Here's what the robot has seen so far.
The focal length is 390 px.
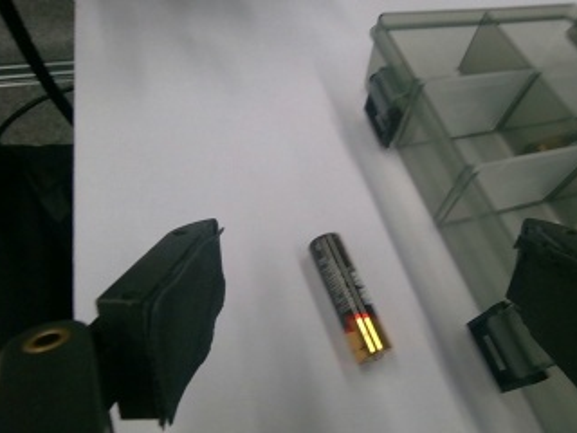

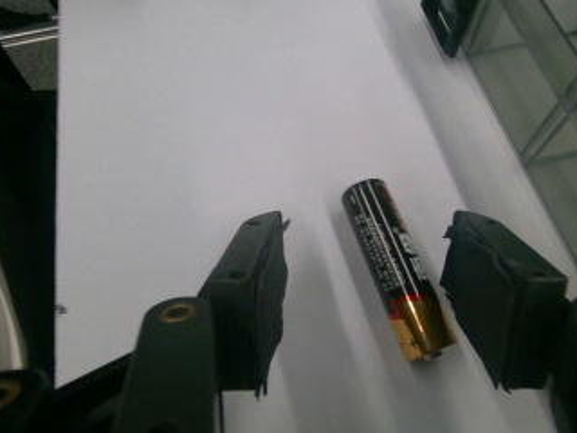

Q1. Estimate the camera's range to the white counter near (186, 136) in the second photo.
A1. 13.4 centimeters

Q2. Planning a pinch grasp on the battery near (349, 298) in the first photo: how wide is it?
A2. 1.3 centimeters

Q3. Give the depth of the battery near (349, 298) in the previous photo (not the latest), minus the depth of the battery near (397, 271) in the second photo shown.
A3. 4.1 centimeters

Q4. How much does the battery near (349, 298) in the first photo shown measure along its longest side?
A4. 4.9 centimeters

